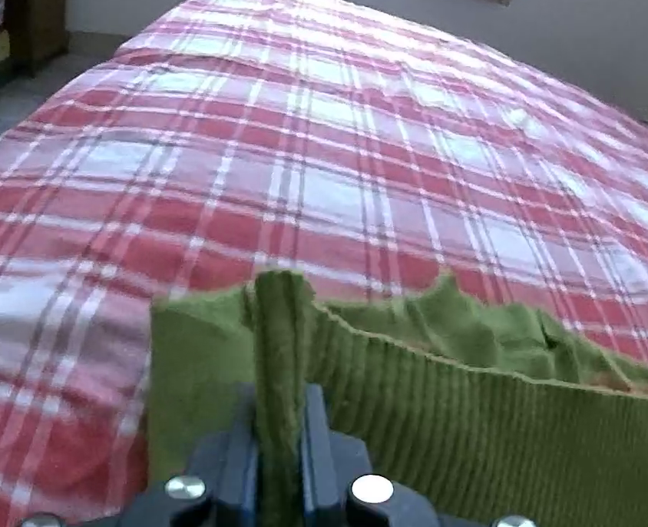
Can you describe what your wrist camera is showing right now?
A bed covered with a red, white and pinkish plaid spread fills most of the view, with a plain grey wall behind it. At the bottom, dark gripper fingers with shiny round fasteners are pinching a fold of green ribbed fabric. A bit of floor and something dark brown show in the upper left corner.
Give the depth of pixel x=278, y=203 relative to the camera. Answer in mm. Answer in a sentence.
The estimated depth of pixel x=278, y=203 from the camera is 323 mm.
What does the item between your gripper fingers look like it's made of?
It looks like a soft, ribbed knit fabric.
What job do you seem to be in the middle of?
Handling a green garment, perhaps folding it
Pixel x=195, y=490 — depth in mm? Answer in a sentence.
The range from the camera to pixel x=195, y=490 is 68 mm.
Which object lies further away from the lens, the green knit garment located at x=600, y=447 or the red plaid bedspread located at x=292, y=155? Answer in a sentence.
Of the green knit garment located at x=600, y=447 and the red plaid bedspread located at x=292, y=155, the camera is farther from the red plaid bedspread.
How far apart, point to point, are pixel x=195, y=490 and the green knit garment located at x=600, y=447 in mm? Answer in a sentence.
A straight line from pixel x=195, y=490 to the green knit garment located at x=600, y=447 would be 163 mm long.
